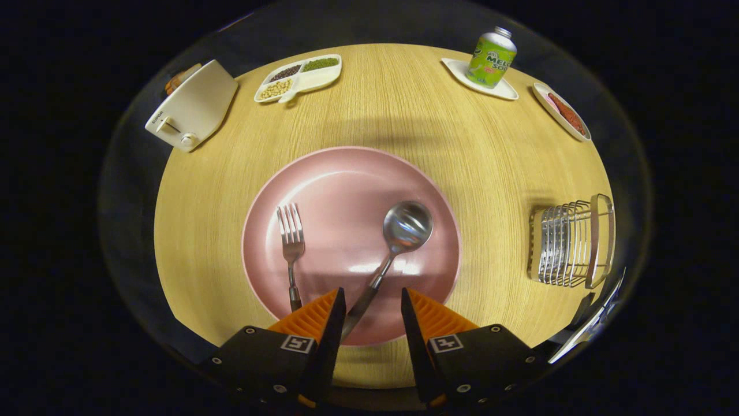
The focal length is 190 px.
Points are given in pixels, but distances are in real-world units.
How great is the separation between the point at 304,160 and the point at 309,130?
3.07 inches

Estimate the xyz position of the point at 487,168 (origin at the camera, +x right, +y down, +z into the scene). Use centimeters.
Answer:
(13.6, -6.5, 19.2)

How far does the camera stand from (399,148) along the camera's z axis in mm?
202

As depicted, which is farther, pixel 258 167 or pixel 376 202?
pixel 258 167

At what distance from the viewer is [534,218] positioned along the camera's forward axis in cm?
17.5

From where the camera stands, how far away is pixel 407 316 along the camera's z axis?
0.353 feet

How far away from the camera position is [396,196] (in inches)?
7.22

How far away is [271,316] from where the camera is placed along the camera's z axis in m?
0.181

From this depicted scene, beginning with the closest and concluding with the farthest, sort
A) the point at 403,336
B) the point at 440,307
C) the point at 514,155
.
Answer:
the point at 440,307, the point at 403,336, the point at 514,155

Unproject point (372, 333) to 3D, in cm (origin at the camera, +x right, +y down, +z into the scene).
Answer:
(-0.2, 13.6, 15.7)

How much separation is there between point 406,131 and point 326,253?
18.4 cm

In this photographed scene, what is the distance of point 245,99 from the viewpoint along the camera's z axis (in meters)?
0.241

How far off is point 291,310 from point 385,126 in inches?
10.50

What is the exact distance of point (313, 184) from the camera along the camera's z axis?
0.190m

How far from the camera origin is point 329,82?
0.215 metres

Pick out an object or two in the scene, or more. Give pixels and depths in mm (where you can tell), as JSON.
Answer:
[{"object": "wire cutlery holder", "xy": [568, 242]}, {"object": "steel fork", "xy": [291, 242], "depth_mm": 182}, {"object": "steel spoon", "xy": [398, 237], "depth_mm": 163}, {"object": "round pink plate", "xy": [346, 190], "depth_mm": 189}]

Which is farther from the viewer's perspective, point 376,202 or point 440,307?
point 376,202

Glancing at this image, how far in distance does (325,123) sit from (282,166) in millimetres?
84
